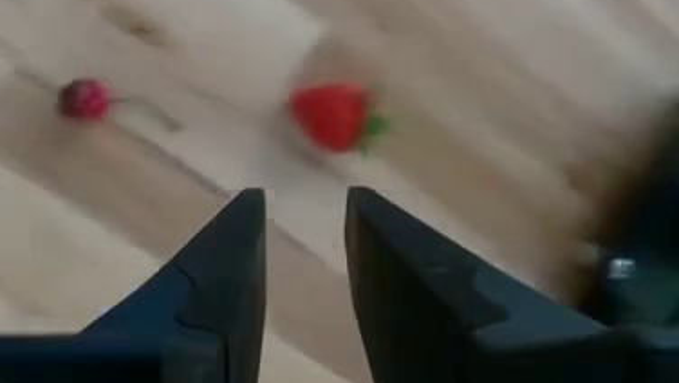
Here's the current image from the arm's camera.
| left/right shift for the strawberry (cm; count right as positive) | +2 |
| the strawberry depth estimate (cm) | 26 |
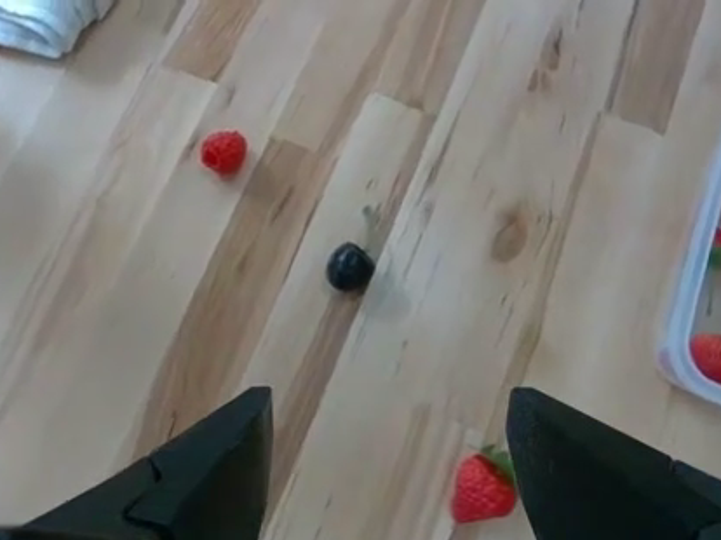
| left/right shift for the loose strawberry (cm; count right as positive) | +5 |
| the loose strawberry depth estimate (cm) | 27 |
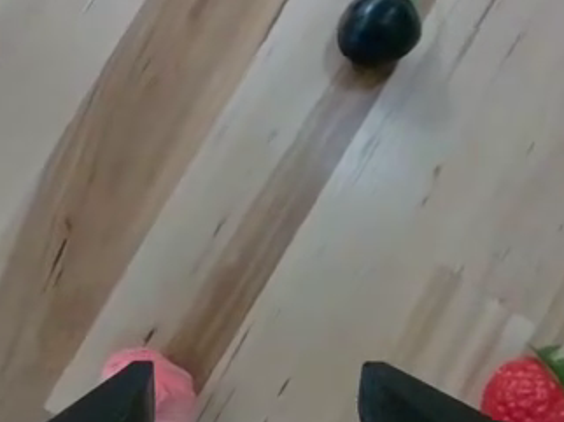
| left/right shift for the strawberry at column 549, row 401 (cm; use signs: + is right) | +9 |
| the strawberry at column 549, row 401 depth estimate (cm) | 17 |
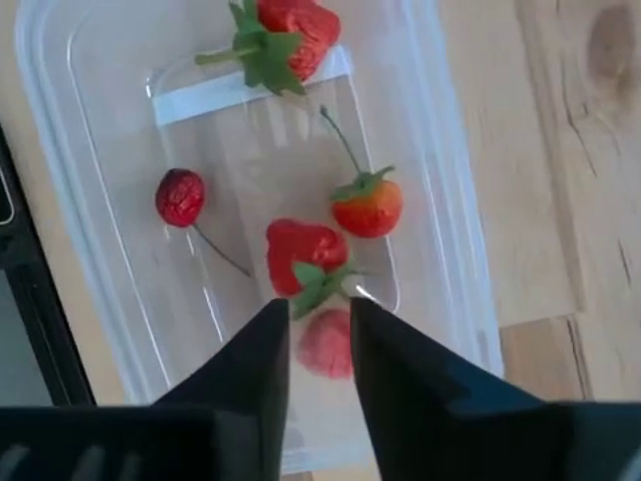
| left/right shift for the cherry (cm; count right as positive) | -5 |
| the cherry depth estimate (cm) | 18 |
